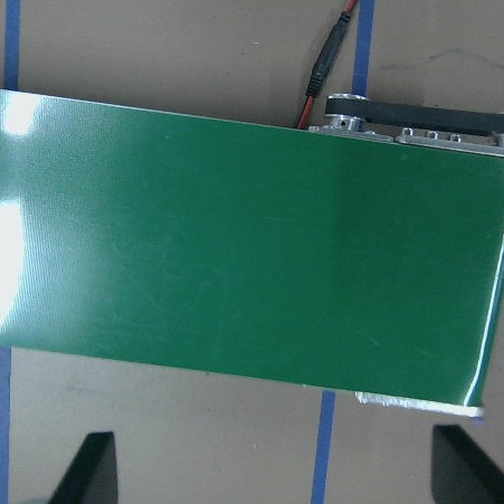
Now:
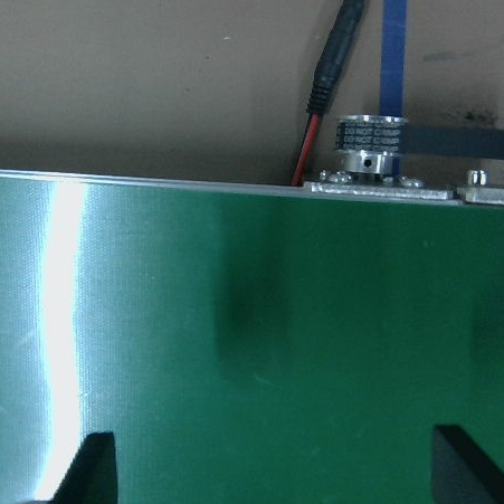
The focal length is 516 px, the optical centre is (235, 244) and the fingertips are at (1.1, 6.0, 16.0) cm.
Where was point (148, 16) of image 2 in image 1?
[205, 23]
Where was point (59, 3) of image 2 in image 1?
[145, 8]
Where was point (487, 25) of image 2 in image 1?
[419, 51]
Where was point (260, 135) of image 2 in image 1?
[274, 106]
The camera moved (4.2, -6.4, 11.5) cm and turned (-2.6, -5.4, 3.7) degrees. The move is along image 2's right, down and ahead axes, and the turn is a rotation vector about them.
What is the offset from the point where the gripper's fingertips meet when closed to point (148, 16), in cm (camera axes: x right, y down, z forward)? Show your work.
Match in image 1: (205, 23)
Lens distortion: small
Without the rotation = (205, 23) rotated by (2.6, 5.4, -3.7) degrees = (238, -4)
Disparity in x = 238 - 148 = 90 px
Pixels from centre = 238 - 235 = 3 px
Depth = (focal length * move right - pixels from centre * move ahead) / disparity = (516 * 4.2 - 3 * 11.5) / 90 = (2167.2 - 34.5) / 90 = 2132.7 / 90 = 23.7 cm
Right of the camera = (x - centre x) * depth / focal length = (148 - 235) * 23.7 / 516 = -4.0 cm
Down from the camera = (y - centre y) * depth / focal length = (16 - 244) * 23.7 / 516 = -10.5 cm
From the fingertips = (right, down, depth) - fingertips = (-4.0, -10.5, 23.7) - (1.1, 6.0, 16.0) = (-5.1, -16.5, 7.7) cm
Would closing now pinch that exact spot? no
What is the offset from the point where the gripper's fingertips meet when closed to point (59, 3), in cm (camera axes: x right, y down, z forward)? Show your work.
Match in image 1: (145, 8)
Lens distortion: small
Without the rotation = (145, 8) rotated by (2.6, 5.4, -3.7) degrees = (177, -13)
Disparity in x = 177 - 59 = 118 px
Pixels from centre = 177 - 235 = -58 px
Depth = (focal length * move right - pixels from centre * move ahead) / disparity = (516 * 4.2 - (-58) * 11.5) / 118 = (2167.2 - (-667)) / 118 = 2834.2 / 118 = 24.0 cm
Right of the camera = (x - centre x) * depth / focal length = (59 - 235) * 24.0 / 516 = -8.2 cm
Down from the camera = (y - centre y) * depth / focal length = (3 - 244) * 24.0 / 516 = -11.2 cm
From the fingertips = (right, down, depth) - fingertips = (-8.2, -11.2, 24.0) - (1.1, 6.0, 16.0) = (-9.3, -17.2, 8.0) cm
Would closing now pinch that exact spot? no
